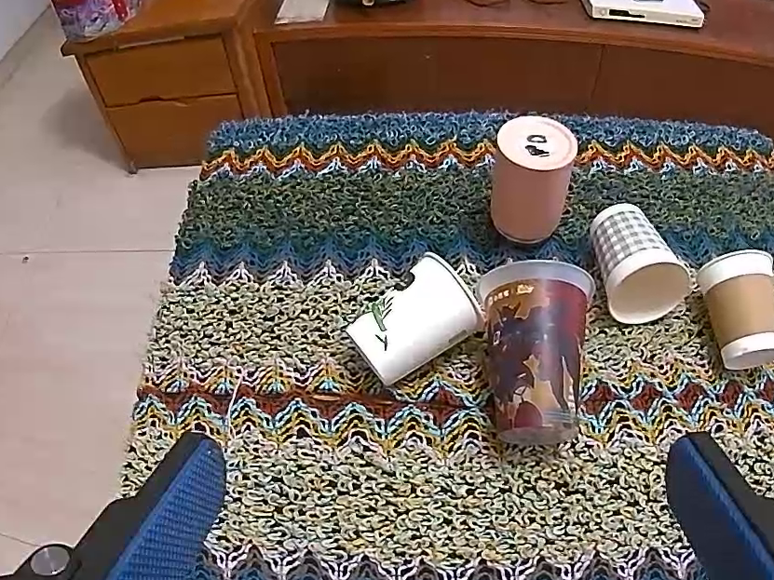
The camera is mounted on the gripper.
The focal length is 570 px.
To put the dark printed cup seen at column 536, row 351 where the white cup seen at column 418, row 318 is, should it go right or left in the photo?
left

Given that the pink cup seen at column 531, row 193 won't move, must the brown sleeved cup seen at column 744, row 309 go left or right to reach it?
left

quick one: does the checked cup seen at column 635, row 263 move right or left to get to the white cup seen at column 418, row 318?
left

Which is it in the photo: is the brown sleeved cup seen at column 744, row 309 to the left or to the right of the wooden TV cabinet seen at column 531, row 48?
right

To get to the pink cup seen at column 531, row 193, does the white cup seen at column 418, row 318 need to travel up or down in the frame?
up

